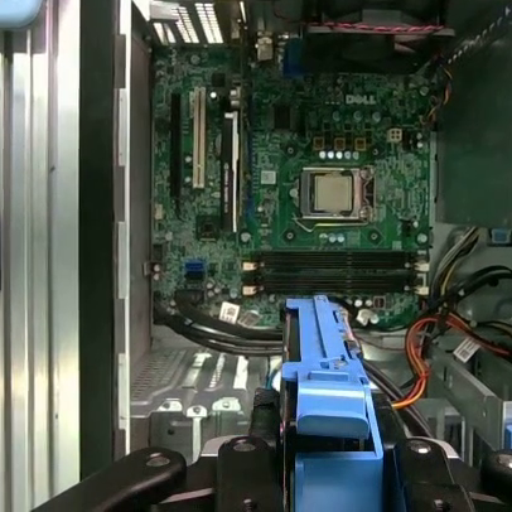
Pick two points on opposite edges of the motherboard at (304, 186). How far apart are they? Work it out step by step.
Physical size ≈ 24.4 cm
Opposite edges: (154, 184), (430, 189)
Size in the image = √((430 - 154)² + (189 - 184)²) = 276 px
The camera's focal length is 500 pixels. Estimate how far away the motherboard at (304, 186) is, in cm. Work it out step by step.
Distance from the camera = focal length · physical size / size in the image = 500 · 24.4 / 276 = 44.2 cm
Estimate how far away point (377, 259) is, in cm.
44.0
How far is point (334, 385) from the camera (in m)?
0.135
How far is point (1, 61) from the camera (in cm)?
44.4
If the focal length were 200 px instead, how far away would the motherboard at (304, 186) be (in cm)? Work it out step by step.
Distance from the camera = focal length · physical size / size in the image = 200 · 24.4 / 276 = 17.7 cm
